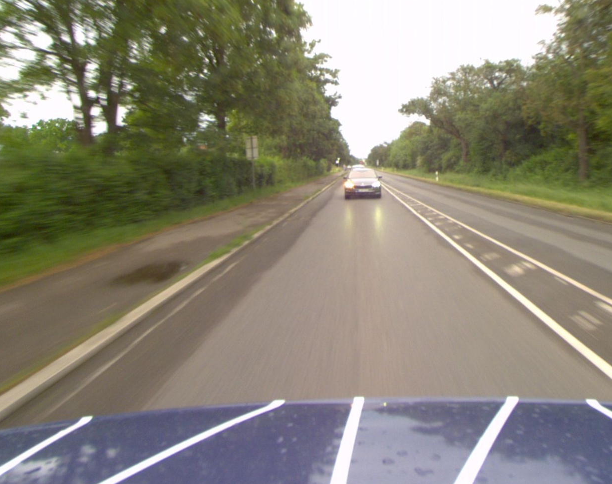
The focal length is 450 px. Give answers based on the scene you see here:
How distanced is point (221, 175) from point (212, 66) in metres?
5.20

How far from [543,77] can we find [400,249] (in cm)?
1922

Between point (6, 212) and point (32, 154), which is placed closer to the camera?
point (6, 212)

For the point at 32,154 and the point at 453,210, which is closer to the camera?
the point at 32,154

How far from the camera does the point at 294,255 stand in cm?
881

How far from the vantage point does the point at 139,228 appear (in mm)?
12816

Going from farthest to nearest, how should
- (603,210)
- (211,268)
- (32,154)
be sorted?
(603,210), (32,154), (211,268)

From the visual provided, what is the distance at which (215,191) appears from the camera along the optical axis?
1955 centimetres

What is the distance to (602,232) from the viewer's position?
10.8 m

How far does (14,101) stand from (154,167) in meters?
5.67

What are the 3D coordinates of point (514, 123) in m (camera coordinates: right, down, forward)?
(14.17, -7.86, 28.32)

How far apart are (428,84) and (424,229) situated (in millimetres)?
34762

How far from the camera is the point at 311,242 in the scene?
10307 mm

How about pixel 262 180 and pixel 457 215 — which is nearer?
pixel 457 215

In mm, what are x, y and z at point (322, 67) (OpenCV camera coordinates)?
(1705, -16377, 40957)

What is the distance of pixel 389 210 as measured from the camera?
16.2 m

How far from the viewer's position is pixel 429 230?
11212mm

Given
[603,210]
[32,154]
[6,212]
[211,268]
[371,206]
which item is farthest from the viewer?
[371,206]

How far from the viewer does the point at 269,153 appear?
35.9m

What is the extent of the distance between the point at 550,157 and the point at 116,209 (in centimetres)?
2518

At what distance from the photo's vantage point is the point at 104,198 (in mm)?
11043

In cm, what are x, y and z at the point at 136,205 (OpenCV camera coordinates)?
(-432, -103, 1247)

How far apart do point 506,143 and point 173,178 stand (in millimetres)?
24268
